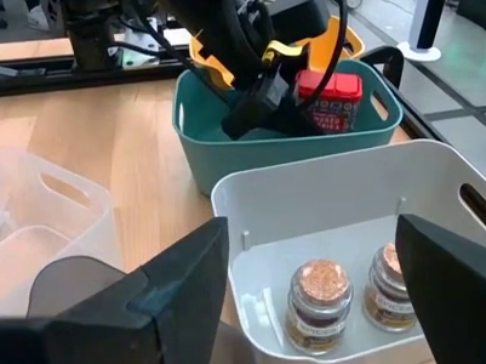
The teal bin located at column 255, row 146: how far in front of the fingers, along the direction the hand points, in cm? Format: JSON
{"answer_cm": 21.3}
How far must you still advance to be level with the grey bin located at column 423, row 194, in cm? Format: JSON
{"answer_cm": 21.5}
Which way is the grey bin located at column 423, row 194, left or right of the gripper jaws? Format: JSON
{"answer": "right"}
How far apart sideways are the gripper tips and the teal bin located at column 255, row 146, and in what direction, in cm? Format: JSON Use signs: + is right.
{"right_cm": -2.7}
